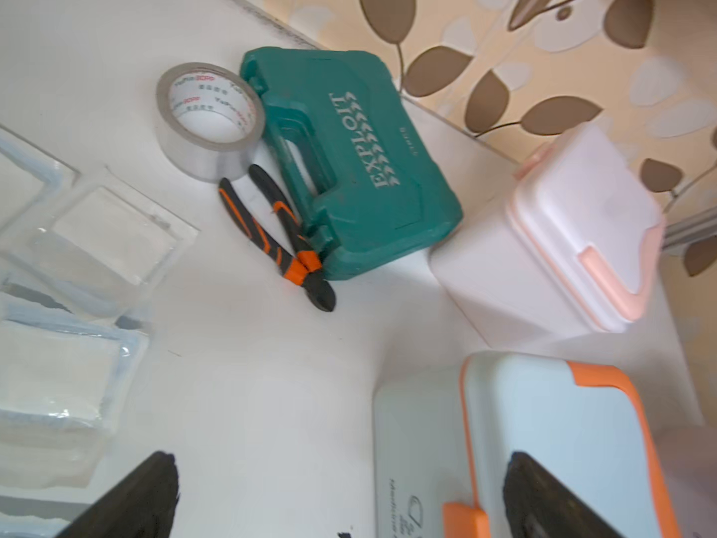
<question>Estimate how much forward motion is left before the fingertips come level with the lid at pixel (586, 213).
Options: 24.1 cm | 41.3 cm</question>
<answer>24.1 cm</answer>
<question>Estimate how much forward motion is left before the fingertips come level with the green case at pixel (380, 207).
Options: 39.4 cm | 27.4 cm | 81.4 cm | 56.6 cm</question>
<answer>27.4 cm</answer>
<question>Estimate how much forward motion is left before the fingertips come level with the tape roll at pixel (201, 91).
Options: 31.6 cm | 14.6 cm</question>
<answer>31.6 cm</answer>
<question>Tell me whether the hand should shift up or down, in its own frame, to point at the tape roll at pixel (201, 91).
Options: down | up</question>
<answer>up</answer>
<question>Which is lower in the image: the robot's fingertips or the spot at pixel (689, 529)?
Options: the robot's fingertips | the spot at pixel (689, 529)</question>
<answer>the spot at pixel (689, 529)</answer>
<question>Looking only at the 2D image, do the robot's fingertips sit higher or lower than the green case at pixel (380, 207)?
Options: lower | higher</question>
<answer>lower</answer>
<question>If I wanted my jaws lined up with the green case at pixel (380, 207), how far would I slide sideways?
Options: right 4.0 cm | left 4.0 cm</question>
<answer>right 4.0 cm</answer>
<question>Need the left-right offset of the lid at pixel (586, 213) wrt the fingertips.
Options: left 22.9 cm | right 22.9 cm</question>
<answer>right 22.9 cm</answer>
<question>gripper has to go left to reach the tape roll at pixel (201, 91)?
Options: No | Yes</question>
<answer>Yes</answer>
